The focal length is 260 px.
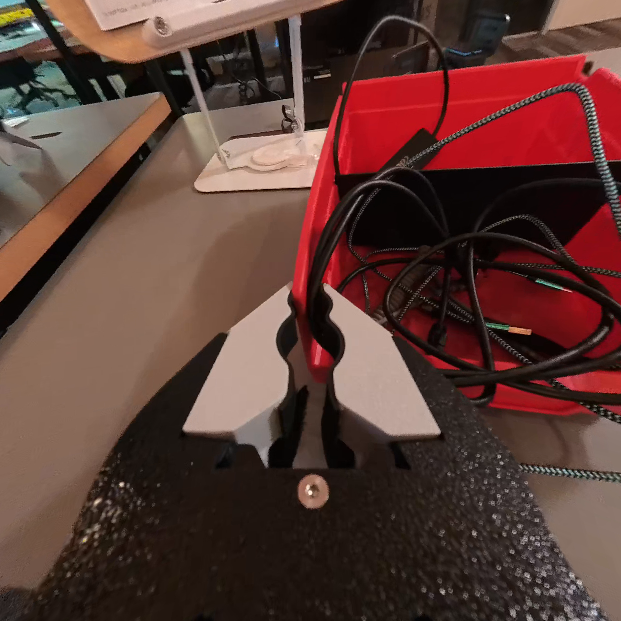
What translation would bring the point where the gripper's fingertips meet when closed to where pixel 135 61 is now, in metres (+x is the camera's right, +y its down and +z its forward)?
(-0.172, -0.228, 0.103)

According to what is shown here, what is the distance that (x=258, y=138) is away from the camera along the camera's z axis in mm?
462

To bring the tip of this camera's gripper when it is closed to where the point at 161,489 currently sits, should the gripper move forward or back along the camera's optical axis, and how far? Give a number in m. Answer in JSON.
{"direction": "back", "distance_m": 0.099}

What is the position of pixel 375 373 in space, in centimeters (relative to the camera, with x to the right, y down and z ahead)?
(2.0, 1.9, 8.0)

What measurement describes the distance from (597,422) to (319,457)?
0.569 ft

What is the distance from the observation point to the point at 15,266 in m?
0.284

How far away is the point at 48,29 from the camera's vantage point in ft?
3.994

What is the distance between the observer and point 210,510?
47 mm

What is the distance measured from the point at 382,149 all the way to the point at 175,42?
233 millimetres

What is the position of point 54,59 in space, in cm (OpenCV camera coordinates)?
(-130.1, -127.8, 132.6)

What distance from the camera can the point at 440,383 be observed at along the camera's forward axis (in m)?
0.077

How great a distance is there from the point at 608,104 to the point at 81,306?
502mm

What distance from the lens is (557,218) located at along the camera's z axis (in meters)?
0.201

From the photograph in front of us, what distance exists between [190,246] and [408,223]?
0.247 metres

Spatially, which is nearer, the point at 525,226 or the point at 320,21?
the point at 525,226

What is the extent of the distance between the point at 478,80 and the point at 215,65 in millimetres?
4174

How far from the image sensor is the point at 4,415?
0.715 feet

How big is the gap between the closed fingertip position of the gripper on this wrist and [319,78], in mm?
553

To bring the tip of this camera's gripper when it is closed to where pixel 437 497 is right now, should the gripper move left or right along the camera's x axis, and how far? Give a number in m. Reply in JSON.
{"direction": "right", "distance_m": 0.024}

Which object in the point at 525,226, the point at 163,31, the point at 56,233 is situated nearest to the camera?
the point at 525,226

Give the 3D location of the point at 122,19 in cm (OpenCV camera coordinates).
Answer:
(-17.0, -26.2, 23.5)

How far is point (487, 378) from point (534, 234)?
180 millimetres

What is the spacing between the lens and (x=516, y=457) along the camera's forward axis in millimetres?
156

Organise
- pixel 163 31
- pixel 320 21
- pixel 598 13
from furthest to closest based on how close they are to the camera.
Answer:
pixel 598 13
pixel 320 21
pixel 163 31

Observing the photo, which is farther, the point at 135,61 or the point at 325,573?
the point at 135,61

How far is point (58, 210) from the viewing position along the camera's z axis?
0.331m

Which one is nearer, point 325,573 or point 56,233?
point 325,573
